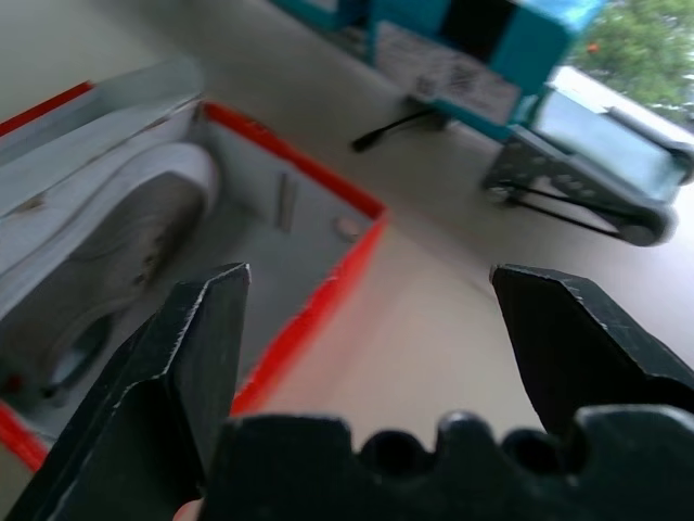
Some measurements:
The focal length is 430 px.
the spot at pixel (660, 352) camera range - 0.062 m.
farther from viewpoint the spot at pixel (163, 499) vs the spot at pixel (624, 185) - The spot at pixel (624, 185).
estimated depth of the spot at pixel (564, 194) - 0.308 m.
